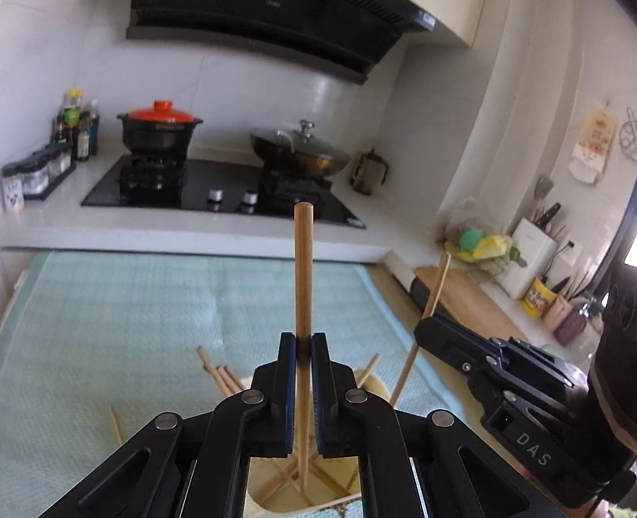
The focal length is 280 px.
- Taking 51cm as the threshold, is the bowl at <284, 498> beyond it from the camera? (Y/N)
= N
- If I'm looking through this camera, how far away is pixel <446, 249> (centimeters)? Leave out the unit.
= 86.7
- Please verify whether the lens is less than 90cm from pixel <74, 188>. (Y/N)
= Y
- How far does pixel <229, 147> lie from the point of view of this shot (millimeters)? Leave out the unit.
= 961
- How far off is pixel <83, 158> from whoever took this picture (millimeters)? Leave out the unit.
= 627
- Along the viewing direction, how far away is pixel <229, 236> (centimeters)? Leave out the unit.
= 53.7
